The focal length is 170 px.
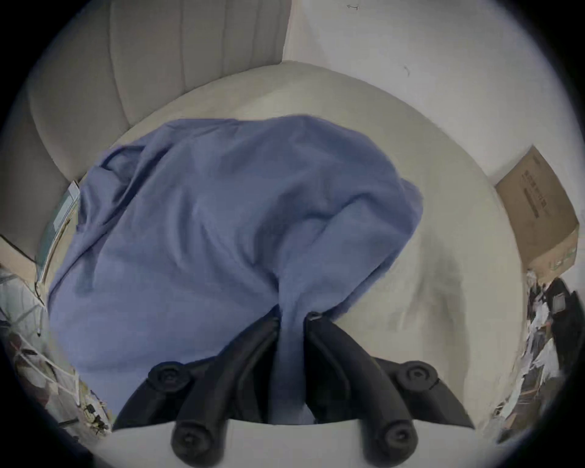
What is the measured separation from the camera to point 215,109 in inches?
9.02

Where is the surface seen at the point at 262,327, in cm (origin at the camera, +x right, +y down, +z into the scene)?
(-1.5, 4.7, 7.9)

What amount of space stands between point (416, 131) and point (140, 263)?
0.65m

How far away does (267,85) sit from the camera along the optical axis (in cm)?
31.7

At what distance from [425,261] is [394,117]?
44.4 cm

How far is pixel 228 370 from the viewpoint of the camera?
49 millimetres

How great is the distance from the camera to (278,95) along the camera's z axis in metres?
0.29

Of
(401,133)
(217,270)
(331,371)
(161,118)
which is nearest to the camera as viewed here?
(331,371)

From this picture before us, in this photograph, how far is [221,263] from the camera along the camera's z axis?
12.5 centimetres

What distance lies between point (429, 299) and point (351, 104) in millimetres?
435

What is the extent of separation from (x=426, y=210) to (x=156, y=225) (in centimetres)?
33.0

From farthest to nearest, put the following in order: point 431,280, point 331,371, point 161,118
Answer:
point 161,118
point 431,280
point 331,371

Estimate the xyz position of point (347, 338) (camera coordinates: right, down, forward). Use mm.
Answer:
(25, 48, 68)

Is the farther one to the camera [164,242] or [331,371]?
[164,242]

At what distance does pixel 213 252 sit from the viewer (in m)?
0.13

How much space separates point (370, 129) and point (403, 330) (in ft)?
1.10

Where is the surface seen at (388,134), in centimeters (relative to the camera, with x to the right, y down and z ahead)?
(19.9, -20.9, 28.7)

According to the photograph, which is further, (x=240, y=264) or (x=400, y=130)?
(x=400, y=130)

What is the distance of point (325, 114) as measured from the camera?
0.27 meters

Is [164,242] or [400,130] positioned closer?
[164,242]

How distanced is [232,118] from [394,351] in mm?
349

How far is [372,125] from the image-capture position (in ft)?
0.94

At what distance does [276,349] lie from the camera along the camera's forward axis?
0.266 ft
